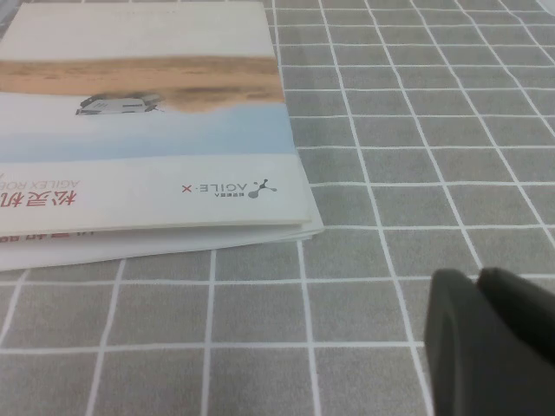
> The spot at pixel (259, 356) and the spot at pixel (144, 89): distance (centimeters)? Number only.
21.5
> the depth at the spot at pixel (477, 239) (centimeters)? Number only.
29.6
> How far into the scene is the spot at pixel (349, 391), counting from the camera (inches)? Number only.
9.0
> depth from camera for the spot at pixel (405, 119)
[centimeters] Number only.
38.4
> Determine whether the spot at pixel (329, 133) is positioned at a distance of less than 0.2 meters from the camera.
no
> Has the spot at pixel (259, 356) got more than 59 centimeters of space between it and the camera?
no
